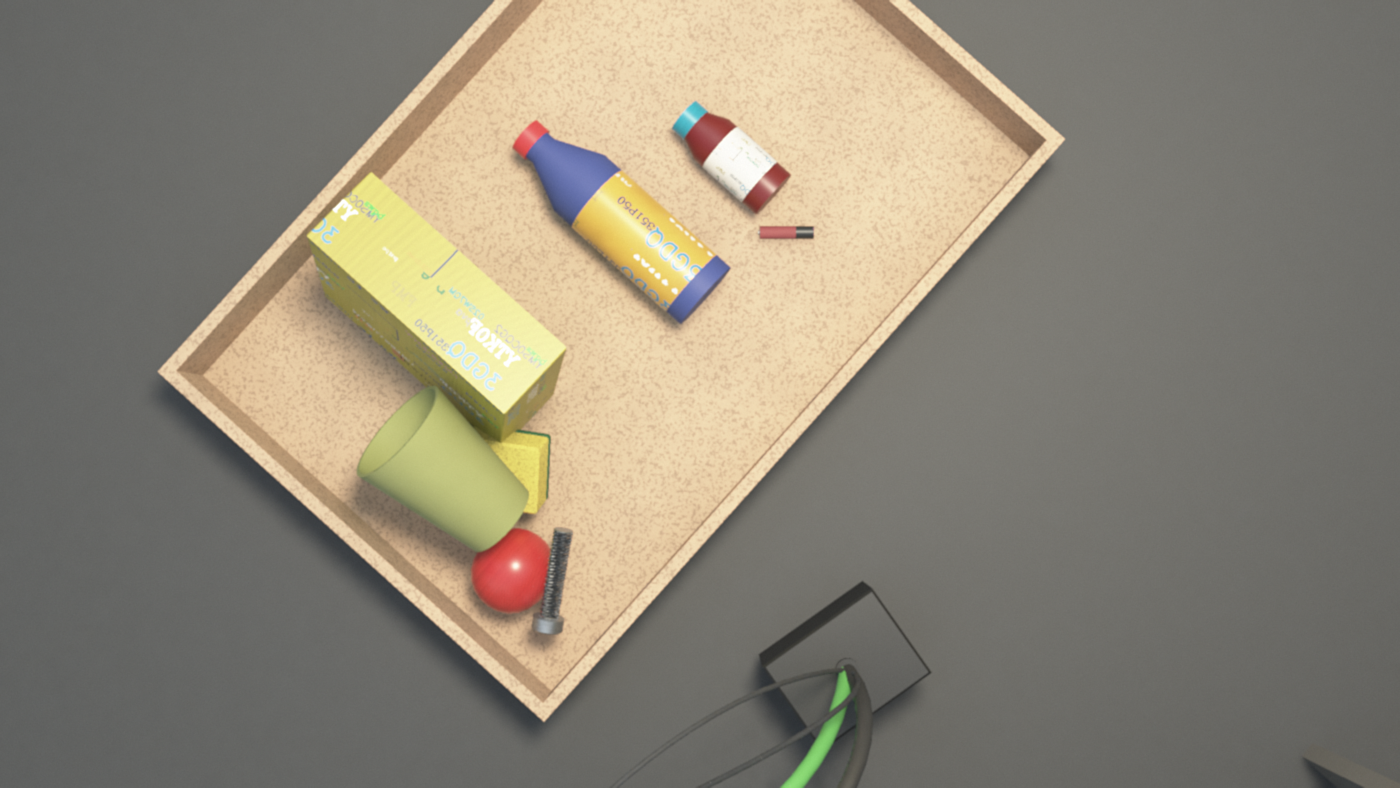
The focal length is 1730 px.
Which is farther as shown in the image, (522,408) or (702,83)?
(702,83)

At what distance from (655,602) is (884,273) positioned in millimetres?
324

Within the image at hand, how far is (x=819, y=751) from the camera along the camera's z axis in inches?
47.24

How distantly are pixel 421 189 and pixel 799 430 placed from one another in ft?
1.21

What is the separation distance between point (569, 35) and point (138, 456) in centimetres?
48.9

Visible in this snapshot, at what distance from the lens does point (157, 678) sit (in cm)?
139.8

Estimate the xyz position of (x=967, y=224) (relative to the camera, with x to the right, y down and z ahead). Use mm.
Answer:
(217, -138, 1408)

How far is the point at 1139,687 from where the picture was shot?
1.40 m

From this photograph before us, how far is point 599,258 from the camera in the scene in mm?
1408

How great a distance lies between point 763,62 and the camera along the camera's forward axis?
4.637 ft

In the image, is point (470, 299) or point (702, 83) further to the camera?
point (702, 83)

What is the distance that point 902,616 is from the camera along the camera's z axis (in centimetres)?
139.9

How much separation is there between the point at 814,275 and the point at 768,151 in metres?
0.11

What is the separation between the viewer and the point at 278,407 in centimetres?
140.3

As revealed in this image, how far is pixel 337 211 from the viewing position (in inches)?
48.46

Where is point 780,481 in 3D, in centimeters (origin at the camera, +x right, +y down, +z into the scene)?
(6.5, 7.1, 140.3)
